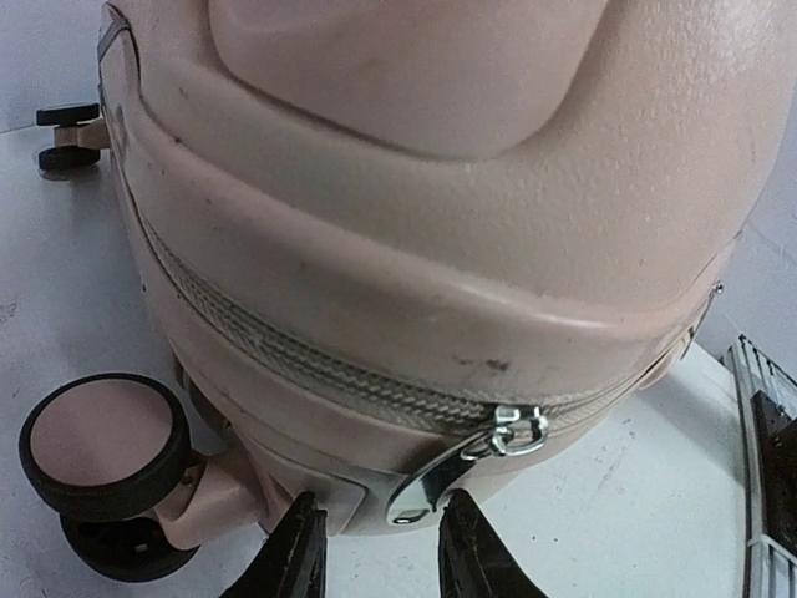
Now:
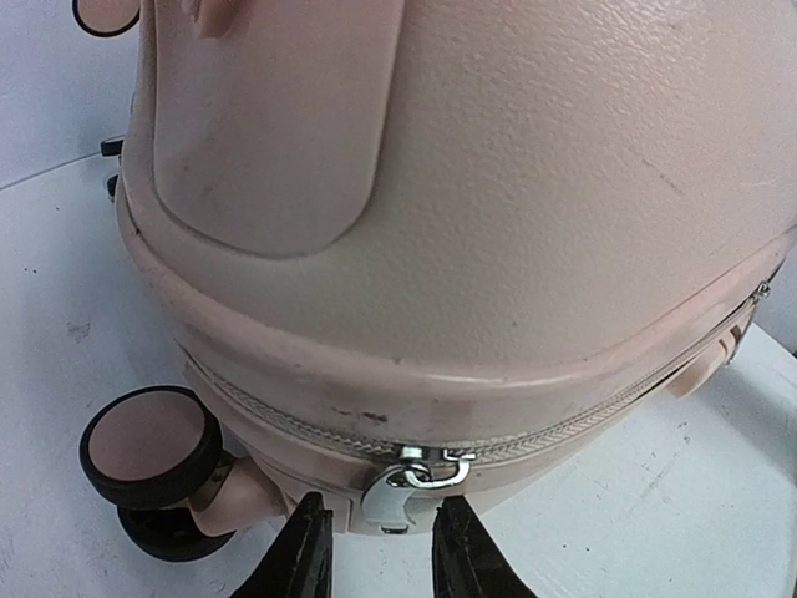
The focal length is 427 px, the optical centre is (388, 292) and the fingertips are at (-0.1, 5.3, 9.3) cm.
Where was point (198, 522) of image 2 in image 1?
[168, 533]
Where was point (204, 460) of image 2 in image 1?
[178, 458]
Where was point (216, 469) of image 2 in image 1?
[186, 469]
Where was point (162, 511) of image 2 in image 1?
[123, 522]
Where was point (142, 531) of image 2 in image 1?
[92, 547]
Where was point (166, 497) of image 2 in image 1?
[133, 505]
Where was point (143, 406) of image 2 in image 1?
[96, 395]
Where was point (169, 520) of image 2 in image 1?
[124, 533]
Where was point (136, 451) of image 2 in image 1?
[91, 450]
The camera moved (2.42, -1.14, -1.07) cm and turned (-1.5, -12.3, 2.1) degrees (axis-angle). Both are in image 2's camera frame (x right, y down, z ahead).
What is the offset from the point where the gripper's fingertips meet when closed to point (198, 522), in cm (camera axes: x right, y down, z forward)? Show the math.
Same point in image 1: (168, 533)
Lens distortion: significant, but it mostly cancels in the depth
Corrected for the turn = (168, 533) rotated by (1.5, 12.3, -2.1) degrees = (284, 506)
Parallax in x = 284 − 198 = 86 px
Pixels from centre = 284 − 388 = -104 px
Depth = (focal length × move right − pixels from centre × move ahead) / parallax = (427 × 2.42 − (-104) × (-1.07)) / 86 = (1033.34 − 111.28) / 86 = 922.06 / 86 = 10.7 cm
Right of the camera ≈ -5.7 cm
Down from the camera ≈ 6.9 cm
Offset = (right, down, depth) − fingertips = (-5.7, 6.9, 10.7) − (-0.1, 5.3, 9.3) = (-5.6, 1.6, 1.4) cm
Between the fingers? no
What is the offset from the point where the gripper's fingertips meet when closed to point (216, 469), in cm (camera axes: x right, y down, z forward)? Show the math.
Same point in image 1: (186, 469)
Lens distortion: significant, but it mostly cancels in the depth
Corrected for the turn = (186, 469) rotated by (1.5, 12.3, -2.1) degrees = (296, 449)
Parallax in x = 296 − 216 = 80 px
Pixels from centre = 296 − 388 = -92 px
Depth = (focal length × move right − pixels from centre × move ahead) / parallax = (427 × 2.42 − (-92) × (-1.07)) / 80 = (1033.34 − 98.44) / 80 = 934.9 / 80 = 11.7 cm
Right of the camera ≈ -5.3 cm
Down from the camera ≈ 5.5 cm
Offset = (right, down, depth) − fingertips = (-5.3, 5.5, 11.7) − (-0.1, 5.3, 9.3) = (-5.2, 0.2, 2.4) cm
Between the fingers? no
